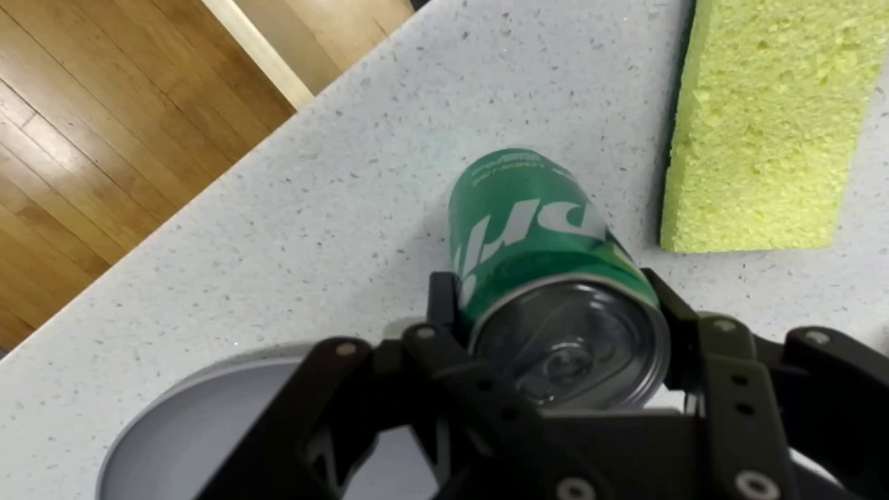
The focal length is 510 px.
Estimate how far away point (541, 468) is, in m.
0.074
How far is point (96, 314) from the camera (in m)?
0.235
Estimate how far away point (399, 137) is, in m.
0.207
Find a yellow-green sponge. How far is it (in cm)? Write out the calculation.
Pixel: (771, 132)
Edge pixels: (676, 110), (857, 137)
Size in the image = sqrt((857 - 676)^2 + (137 - 110)^2) = 183 px
Actual size: about 7.0 cm
Distance from the camera = focal length * actual size / size in the image = 510 * 7.0 / 183 = 19.5 cm
